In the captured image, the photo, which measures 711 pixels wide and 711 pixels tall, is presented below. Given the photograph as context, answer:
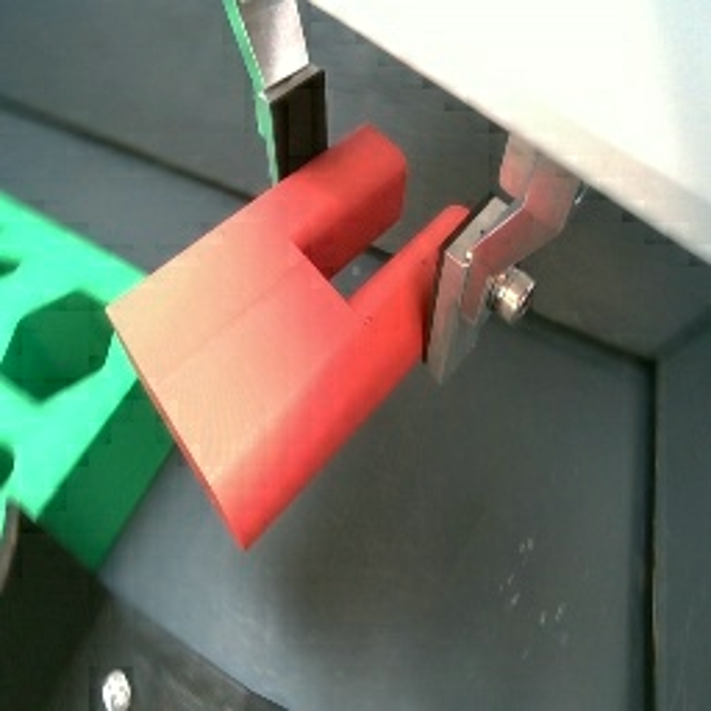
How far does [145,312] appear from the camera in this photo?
0.398 feet

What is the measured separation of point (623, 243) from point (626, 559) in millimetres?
131

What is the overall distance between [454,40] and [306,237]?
0.073 metres

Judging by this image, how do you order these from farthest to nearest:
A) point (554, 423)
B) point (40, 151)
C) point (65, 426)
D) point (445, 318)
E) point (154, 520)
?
1. point (40, 151)
2. point (554, 423)
3. point (154, 520)
4. point (65, 426)
5. point (445, 318)

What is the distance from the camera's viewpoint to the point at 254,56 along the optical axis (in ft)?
0.434

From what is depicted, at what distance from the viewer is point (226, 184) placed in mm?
328

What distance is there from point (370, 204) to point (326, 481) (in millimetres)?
115

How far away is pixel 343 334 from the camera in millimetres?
120

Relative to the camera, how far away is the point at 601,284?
25.2 centimetres

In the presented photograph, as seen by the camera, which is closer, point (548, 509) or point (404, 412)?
point (548, 509)

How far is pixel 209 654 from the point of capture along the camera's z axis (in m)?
0.185

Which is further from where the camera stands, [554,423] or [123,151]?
[123,151]

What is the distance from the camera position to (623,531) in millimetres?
210

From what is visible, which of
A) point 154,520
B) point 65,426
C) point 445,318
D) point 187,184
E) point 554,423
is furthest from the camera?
point 187,184

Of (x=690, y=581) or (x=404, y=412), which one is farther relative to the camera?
(x=404, y=412)

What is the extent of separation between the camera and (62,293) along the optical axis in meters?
0.217

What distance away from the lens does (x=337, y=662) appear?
0.183 m

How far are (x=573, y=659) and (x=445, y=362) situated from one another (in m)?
0.130

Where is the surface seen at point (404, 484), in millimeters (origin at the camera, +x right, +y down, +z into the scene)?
(29, 50, 222)

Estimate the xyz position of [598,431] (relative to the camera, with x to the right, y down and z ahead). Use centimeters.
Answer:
(13.8, 3.2, 23.6)

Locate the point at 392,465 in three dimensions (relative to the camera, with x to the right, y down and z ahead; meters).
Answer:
(0.024, 0.043, 0.227)

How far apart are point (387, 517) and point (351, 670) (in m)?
0.054

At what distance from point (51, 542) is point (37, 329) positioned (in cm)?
10.2
